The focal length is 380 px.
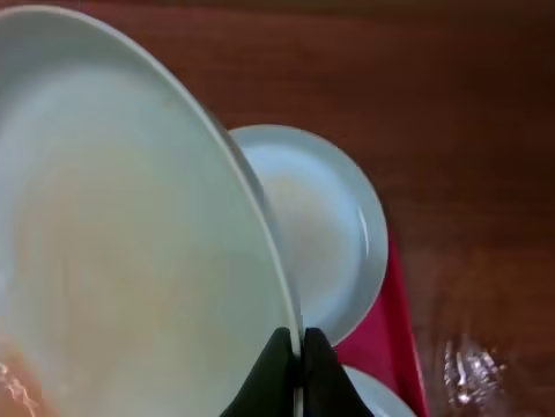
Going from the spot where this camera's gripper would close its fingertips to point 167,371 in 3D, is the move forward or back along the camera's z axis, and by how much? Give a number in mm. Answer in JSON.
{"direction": "forward", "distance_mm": 39}

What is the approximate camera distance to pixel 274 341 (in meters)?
0.083

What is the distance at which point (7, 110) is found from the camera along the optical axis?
0.449ft

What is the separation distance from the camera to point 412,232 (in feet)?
1.091

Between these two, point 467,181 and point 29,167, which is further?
point 467,181

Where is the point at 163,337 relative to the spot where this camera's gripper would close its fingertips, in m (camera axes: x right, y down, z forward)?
(-0.044, 0.010, 0.036)

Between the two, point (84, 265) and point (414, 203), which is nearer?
point (84, 265)

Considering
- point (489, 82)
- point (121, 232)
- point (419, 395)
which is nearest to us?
point (121, 232)

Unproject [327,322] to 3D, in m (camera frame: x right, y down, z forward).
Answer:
(0.040, 0.089, 0.291)

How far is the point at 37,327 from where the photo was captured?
160 mm

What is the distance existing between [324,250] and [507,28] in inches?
14.85

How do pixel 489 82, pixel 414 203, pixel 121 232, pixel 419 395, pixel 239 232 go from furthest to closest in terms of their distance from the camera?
1. pixel 489 82
2. pixel 414 203
3. pixel 419 395
4. pixel 121 232
5. pixel 239 232

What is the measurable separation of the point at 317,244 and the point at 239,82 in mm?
182

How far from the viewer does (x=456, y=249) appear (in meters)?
0.330

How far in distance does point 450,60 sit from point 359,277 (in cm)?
28.1

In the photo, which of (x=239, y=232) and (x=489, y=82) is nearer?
(x=239, y=232)

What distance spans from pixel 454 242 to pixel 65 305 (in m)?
0.304

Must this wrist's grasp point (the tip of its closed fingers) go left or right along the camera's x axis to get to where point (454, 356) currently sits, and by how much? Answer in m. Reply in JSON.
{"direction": "right", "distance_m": 0.139}

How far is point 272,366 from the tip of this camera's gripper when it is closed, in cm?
2.4

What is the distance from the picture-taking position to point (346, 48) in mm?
404

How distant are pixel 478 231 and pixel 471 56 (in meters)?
0.216

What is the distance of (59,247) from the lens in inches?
5.77

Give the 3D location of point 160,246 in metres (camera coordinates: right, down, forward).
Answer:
(-0.037, 0.012, 0.122)

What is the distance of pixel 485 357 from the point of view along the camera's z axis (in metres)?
0.297

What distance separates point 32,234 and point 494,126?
413 millimetres

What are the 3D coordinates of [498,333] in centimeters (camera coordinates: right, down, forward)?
(18.7, 10.5, 30.5)

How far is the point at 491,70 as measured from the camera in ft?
1.358
